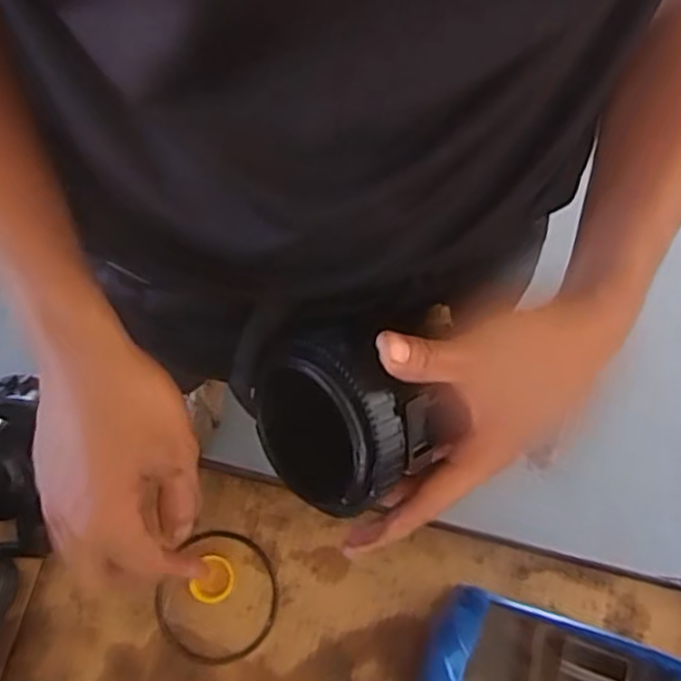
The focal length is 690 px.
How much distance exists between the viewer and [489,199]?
1.108ft

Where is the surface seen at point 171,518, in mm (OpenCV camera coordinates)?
(-94, 98, 392)

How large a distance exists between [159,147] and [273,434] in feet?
0.59

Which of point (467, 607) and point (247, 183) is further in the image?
point (467, 607)

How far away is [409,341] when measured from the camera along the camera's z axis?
35.7 centimetres

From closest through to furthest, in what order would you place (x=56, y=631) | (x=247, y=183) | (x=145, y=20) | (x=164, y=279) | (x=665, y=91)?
(x=145, y=20) < (x=247, y=183) < (x=665, y=91) < (x=164, y=279) < (x=56, y=631)

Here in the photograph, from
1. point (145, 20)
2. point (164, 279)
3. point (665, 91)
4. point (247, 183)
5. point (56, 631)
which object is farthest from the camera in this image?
point (56, 631)

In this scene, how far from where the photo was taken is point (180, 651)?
50.1 centimetres

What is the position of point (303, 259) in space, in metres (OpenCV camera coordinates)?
(-0.019, -0.042, 0.351)

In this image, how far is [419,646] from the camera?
51.1 cm

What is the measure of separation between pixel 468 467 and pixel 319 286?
0.13 meters

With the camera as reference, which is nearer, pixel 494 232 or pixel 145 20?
pixel 145 20

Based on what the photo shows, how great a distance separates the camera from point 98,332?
14.02 inches

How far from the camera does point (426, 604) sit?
0.52 m

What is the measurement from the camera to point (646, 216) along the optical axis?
0.36 m

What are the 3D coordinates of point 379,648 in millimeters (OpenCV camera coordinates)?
(28, 219, 514)

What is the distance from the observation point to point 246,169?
0.970 feet

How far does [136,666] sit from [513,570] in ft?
0.91

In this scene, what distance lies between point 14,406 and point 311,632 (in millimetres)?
261

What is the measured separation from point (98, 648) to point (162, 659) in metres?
0.05

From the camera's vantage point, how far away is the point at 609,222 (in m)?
0.37

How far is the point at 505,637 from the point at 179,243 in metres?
0.37

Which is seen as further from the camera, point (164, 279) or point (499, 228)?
point (164, 279)
